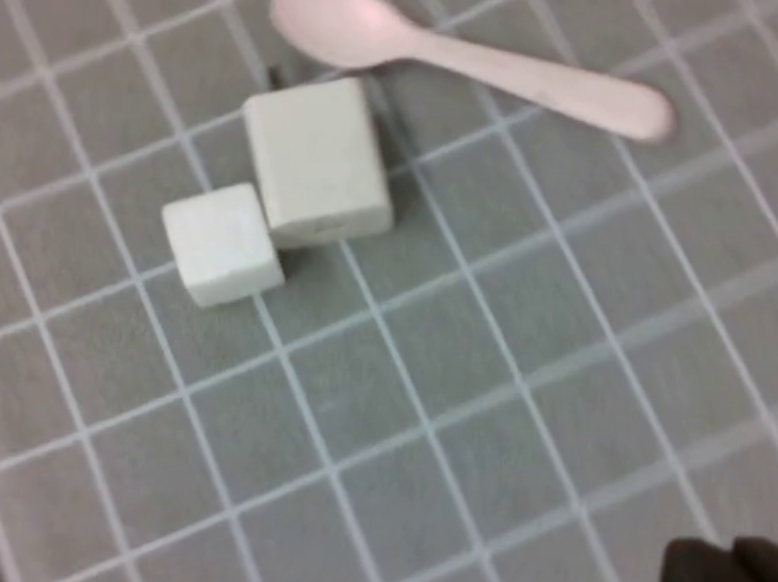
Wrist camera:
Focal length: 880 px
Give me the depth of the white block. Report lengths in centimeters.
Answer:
Maybe 33.1 cm.
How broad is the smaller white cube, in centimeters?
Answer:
Roughly 3.5 cm.
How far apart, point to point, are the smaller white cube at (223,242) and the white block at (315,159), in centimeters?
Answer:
I'd say 4.7 cm.
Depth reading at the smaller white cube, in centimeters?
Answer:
32.4 cm.
